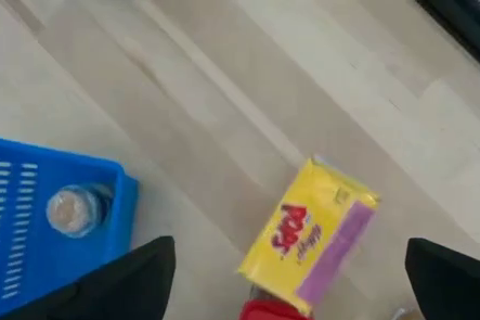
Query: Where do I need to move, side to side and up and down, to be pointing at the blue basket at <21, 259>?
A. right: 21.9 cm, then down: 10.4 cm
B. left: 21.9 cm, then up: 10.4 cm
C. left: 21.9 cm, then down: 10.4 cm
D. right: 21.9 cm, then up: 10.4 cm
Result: C.
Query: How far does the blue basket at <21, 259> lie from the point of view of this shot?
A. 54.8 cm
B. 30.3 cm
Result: B.
